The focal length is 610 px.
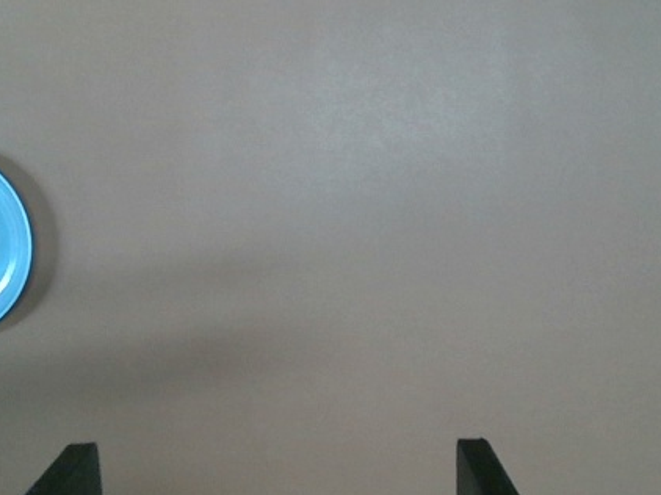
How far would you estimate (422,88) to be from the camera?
2.016ft

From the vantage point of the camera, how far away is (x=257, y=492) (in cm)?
65.6

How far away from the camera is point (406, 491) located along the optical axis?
665 mm

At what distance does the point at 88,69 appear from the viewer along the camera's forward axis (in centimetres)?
59.2

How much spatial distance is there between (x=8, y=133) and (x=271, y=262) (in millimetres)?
294

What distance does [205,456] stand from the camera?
647 millimetres

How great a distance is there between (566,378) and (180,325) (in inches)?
16.34

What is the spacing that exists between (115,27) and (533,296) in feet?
1.68

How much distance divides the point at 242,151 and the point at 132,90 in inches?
4.91

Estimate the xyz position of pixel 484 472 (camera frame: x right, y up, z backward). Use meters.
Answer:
(0.033, -0.048, -0.132)

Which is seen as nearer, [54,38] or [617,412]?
[54,38]

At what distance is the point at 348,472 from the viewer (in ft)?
2.16

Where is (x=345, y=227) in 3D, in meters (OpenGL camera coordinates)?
(0.015, 0.020, -0.626)

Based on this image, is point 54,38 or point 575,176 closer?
point 54,38

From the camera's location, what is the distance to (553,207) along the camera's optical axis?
2.091 feet

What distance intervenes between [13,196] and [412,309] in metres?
0.42

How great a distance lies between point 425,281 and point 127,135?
13.35 inches

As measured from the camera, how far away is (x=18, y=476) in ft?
2.09

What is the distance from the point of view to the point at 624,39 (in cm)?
62.1

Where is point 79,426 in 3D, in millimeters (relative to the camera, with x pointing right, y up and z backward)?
(-264, -188, -635)
